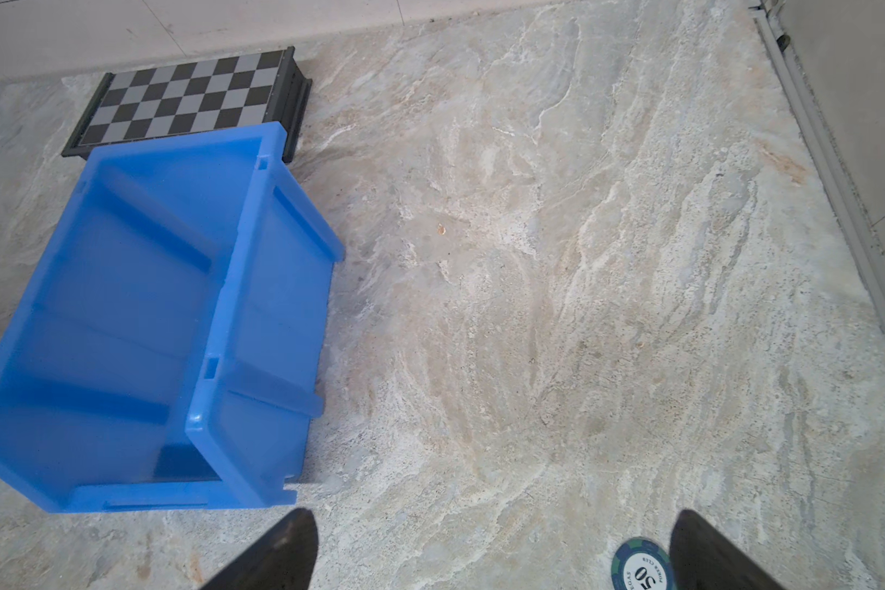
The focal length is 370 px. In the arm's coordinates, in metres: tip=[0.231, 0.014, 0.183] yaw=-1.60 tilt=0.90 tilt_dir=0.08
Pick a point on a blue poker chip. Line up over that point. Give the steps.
Blue poker chip: pixel (641, 567)
Where the gripper would land: (519, 501)
Gap right in the picture ≈ 0.076 m
Gap up in the picture ≈ -0.036 m
Picture right, in the arm's axes = (cos(yaw), sin(yaw)) = (cos(-1.60), sin(-1.60)) = (-0.029, -1.000)
Picture up, in the arm's axes = (-sin(yaw), cos(yaw)) = (1.000, -0.029)
Move = gap right × picture right + gap up × picture up = 0.076 × (-0.029, -1.000) + (-0.036) × (1.000, -0.029) = (-0.038, -0.075) m
Goal = tip + move = (0.231, 0.014) + (-0.038, -0.075) = (0.193, -0.061) m
Distance to move = √((-0.038)² + (-0.075)²) = 0.084 m
Lined up before the move (within 0.02 m)? 0.084 ≥ 0.02, so no
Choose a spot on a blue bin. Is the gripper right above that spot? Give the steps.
Blue bin: pixel (151, 403)
Where the gripper would land: (519, 501)
Gap right in the picture ≈ -0.300 m
Gap up in the picture ≈ 0.068 m
Picture right, in the arm's axes = (cos(yaw), sin(yaw)) = (cos(-1.60), sin(-1.60)) = (-0.029, -1.000)
Picture up, in the arm's axes = (-sin(yaw), cos(yaw)) = (1.000, -0.029)
Move = gap right × picture right + gap up × picture up = -0.300 × (-0.029, -1.000) + 0.068 × (1.000, -0.029) = (0.077, 0.298) m
Goal = tip + move = (0.231, 0.014) + (0.077, 0.298) = (0.308, 0.312) m
Distance to move = √(0.077² + 0.298²) = 0.308 m
Lined up (within 0.02 m)? 0.308 ≥ 0.02, so no
